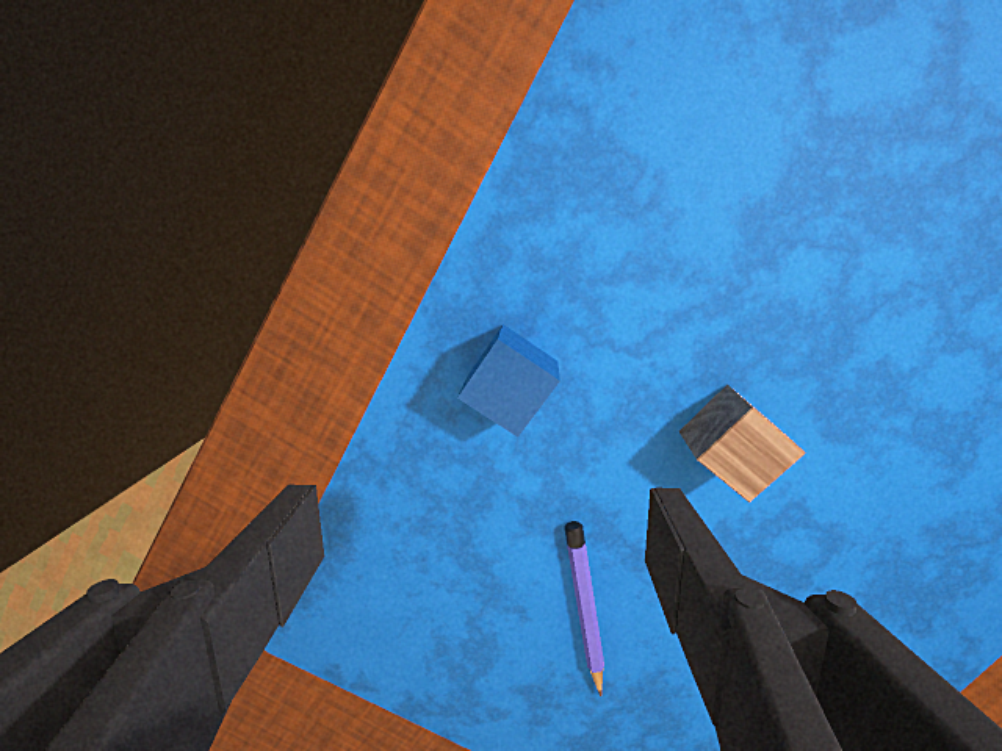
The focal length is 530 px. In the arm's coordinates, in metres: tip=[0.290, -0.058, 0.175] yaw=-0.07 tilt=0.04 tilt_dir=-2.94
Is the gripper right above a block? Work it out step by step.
Block: at (511, 380)
Where the gripper would land: (505, 398)
Offset right in the picture ≈ 0.002 m
Offset up in the picture ≈ 0.008 m
Picture right, in the arm's axes = (cos(yaw), sin(yaw)) = (cos(-0.07), sin(-0.07)) = (0.998, -0.070)
Picture up, in the arm's axes = (-sin(yaw), cos(yaw)) = (0.070, 0.998)
Move = offset right * picture right + offset up * picture up = 0.002 * (0.998, -0.070) + 0.008 * (0.070, 0.998) = (0.003, 0.008) m
Goal = tip + move = (0.290, -0.058) + (0.003, 0.008) = (0.293, -0.050) m
Distance to move = sqrt(0.003^2 + 0.008^2) = 0.009 m
Lined up (within 0.02 m)? 0.009 < 0.02, so yes
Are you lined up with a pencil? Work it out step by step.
Pencil: at (584, 601)
Where the gripper would land: (505, 398)
Offset right in the picture ≈ 0.040 m
Offset up in the picture ≈ -0.125 m
Picture right, in the arm's axes = (cos(yaw), sin(yaw)) = (cos(-0.07), sin(-0.07)) = (0.998, -0.070)
Picture up, in the arm's axes = (-sin(yaw), cos(yaw)) = (0.070, 0.998)
Move = offset right * picture right + offset up * picture up = 0.040 * (0.998, -0.070) + (-0.125) * (0.070, 0.998) = (0.031, -0.128) m
Goal = tip + move = (0.290, -0.058) + (0.031, -0.128) = (0.321, -0.186) m
Distance to move = sqrt(0.031^2 + (-0.128)^2) = 0.132 m
Lined up (within 0.02 m)? 0.132 >= 0.02, so no
